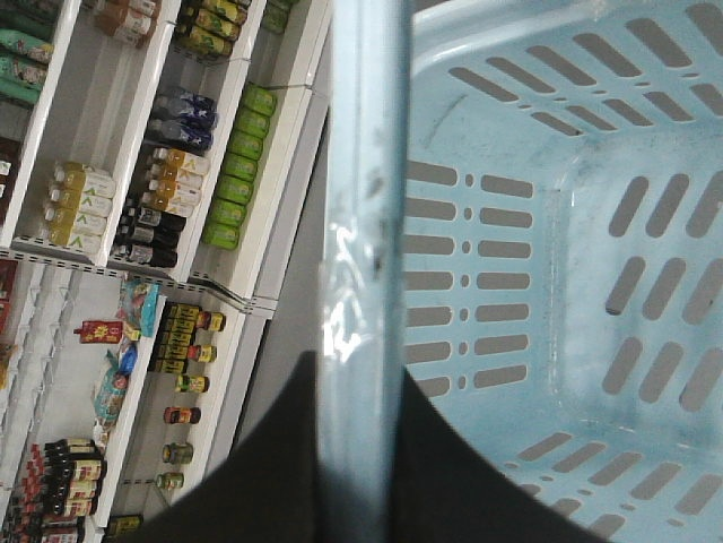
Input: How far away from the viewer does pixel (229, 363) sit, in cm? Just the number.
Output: 221.5
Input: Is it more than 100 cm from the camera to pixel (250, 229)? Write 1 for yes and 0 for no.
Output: 1
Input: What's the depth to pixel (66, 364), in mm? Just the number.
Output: 2238
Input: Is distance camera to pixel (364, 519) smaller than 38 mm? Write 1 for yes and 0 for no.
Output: 0
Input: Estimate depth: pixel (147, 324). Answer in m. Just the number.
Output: 2.055
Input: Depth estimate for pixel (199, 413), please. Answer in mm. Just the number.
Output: 2295
